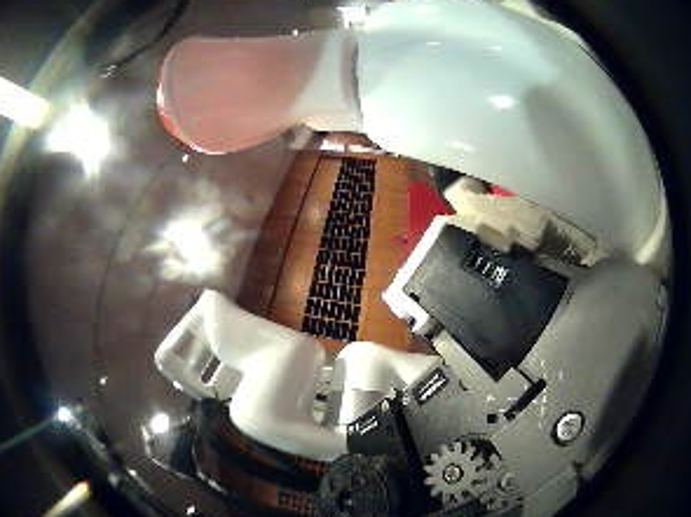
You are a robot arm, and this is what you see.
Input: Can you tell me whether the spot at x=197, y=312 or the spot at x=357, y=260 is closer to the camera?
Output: the spot at x=197, y=312
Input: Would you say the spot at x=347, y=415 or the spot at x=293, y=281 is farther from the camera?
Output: the spot at x=293, y=281
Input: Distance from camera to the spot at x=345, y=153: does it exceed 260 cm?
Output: yes
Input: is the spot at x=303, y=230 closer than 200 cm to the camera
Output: no
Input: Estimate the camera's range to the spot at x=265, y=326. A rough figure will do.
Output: approx. 23 cm
